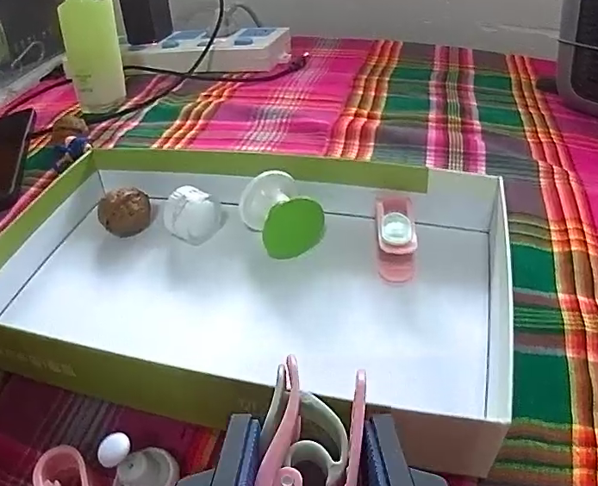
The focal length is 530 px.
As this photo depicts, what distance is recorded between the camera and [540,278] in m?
0.24

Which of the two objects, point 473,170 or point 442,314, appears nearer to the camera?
point 442,314

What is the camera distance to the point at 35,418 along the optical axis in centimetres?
19.9

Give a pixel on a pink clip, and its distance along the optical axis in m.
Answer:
(308,479), 0.107 m

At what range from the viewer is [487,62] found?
50.5 centimetres

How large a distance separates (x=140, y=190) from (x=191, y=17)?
1.497ft

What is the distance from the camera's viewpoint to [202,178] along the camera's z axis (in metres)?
0.30

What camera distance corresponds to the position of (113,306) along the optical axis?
0.812 feet

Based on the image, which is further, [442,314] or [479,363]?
[442,314]

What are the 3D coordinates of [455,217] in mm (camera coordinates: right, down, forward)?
(82, -14, 271)

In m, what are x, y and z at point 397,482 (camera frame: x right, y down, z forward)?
(0.018, 0.043, 0.087)

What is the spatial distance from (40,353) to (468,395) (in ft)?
0.56

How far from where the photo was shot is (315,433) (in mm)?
115

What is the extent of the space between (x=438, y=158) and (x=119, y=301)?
0.22 m

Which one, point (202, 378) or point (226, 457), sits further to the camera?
point (202, 378)

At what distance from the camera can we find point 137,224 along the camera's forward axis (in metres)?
0.29

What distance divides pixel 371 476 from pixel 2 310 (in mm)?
227

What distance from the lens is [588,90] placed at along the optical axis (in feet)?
1.26
